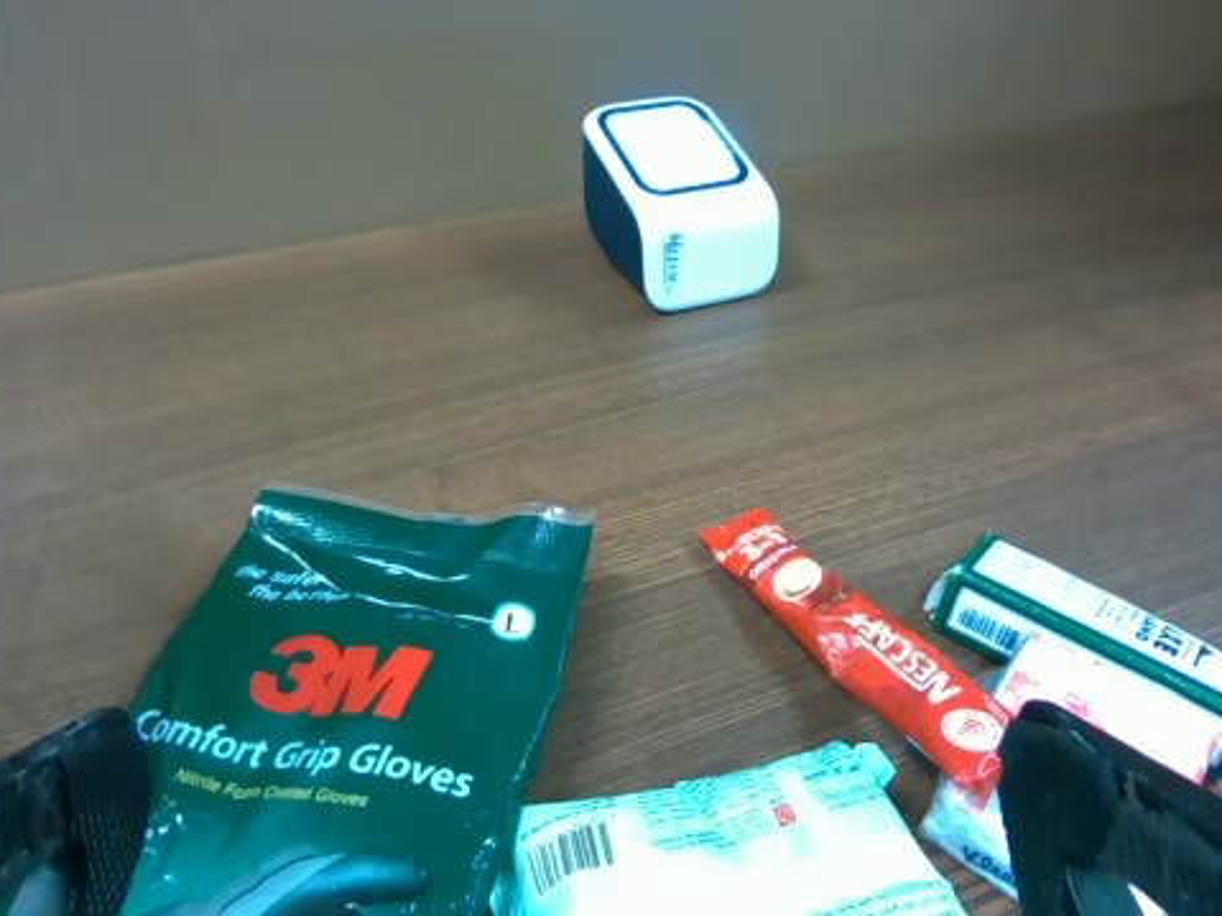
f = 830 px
I'm curious how wide the small white box is. Give it in millimeters.
=> About 114 millimeters.
Work out which of the green packet near (340, 710) and the small white box is closer to the camera.
=> The green packet.
